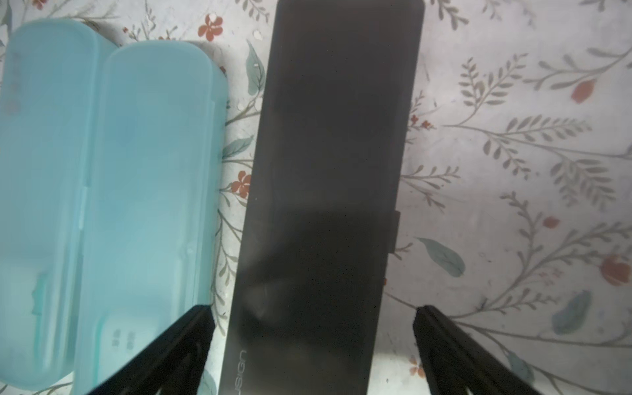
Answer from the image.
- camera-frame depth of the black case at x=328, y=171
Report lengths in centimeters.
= 11.4
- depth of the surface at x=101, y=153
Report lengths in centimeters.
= 13.8
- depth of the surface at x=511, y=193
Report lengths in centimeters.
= 11.2
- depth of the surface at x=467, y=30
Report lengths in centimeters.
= 11.8
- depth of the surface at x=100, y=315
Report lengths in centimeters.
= 12.9
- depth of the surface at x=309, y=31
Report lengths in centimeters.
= 11.7
